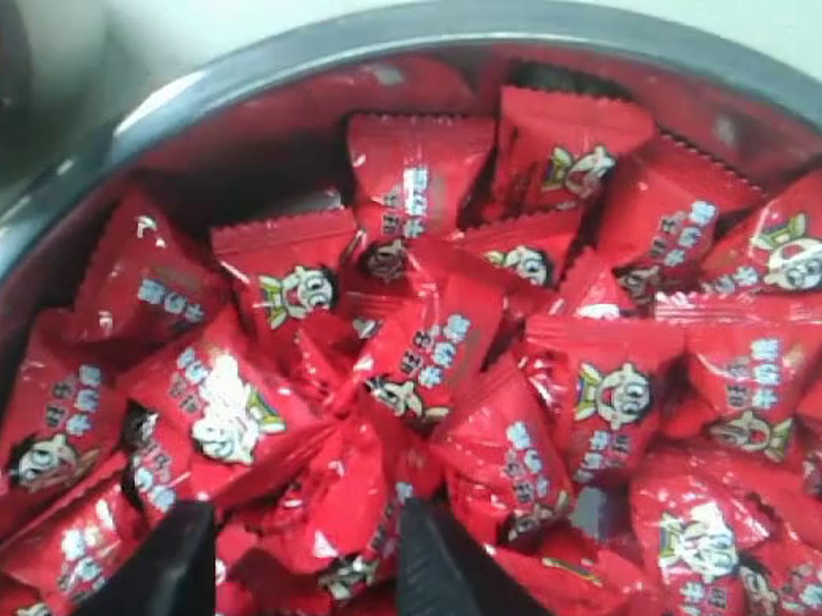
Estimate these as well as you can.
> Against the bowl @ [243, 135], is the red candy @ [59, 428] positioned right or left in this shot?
left
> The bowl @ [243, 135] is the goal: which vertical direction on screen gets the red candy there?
up
